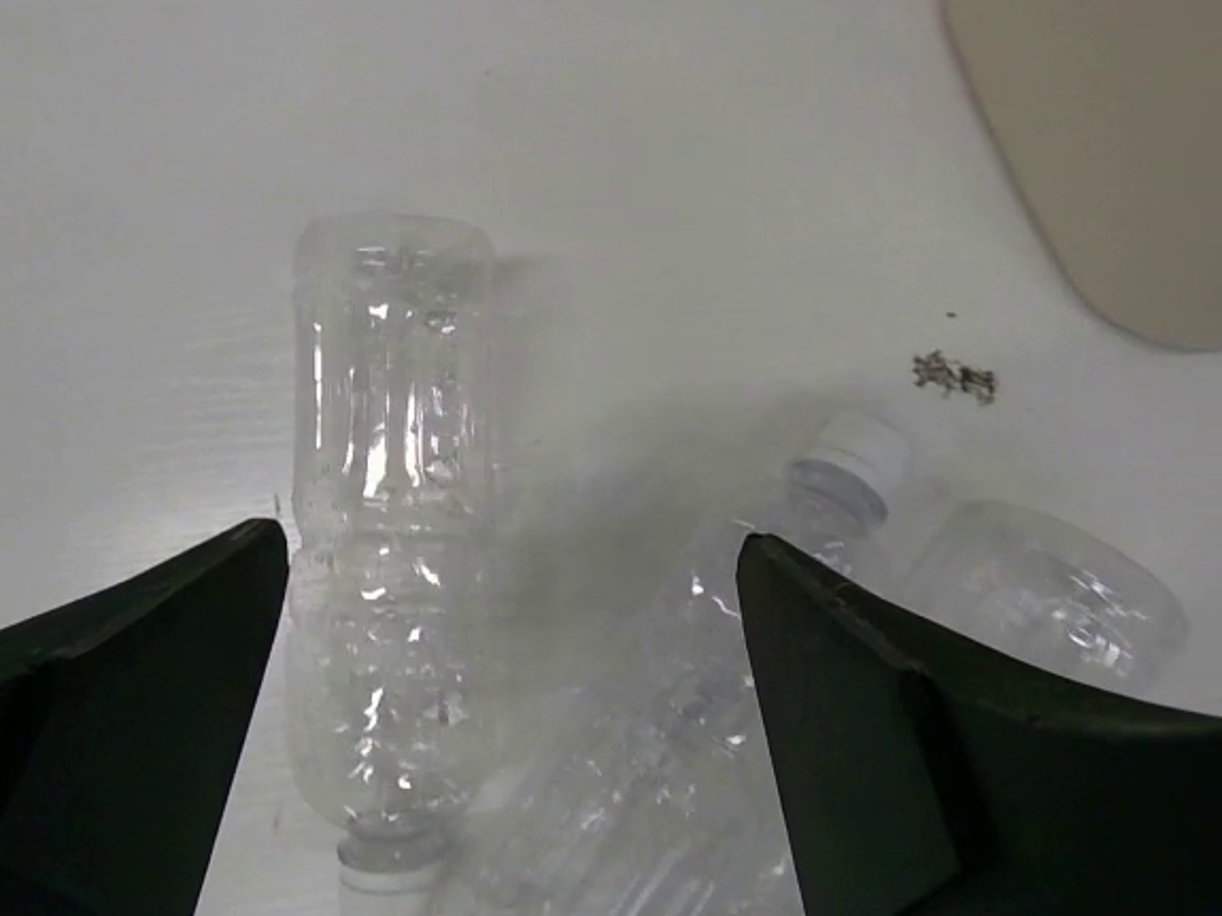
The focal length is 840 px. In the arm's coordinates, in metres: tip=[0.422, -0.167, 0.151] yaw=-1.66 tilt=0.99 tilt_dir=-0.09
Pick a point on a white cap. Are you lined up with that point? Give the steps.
White cap: pixel (855, 445)
Spot straight below the gripper: (521, 547)
Error right in the picture: about 0.113 m
Error up in the picture: about 0.035 m
Picture right, in the arm's axes = (cos(yaw), sin(yaw)) = (cos(-1.66), sin(-1.66)) = (-0.089, -0.996)
Picture up, in the arm's axes = (-sin(yaw), cos(yaw)) = (0.996, -0.089)
Move = error right * picture right + error up * picture up = 0.113 * (-0.089, -0.996) + 0.035 * (0.996, -0.089) = (0.025, -0.116) m
Goal = tip + move = (0.422, -0.167) + (0.025, -0.116) = (0.447, -0.283) m
Length of the move = sqrt(0.025^2 + (-0.116)^2) = 0.119 m
Lined up (within 0.02 m)? 0.119 >= 0.02, so no
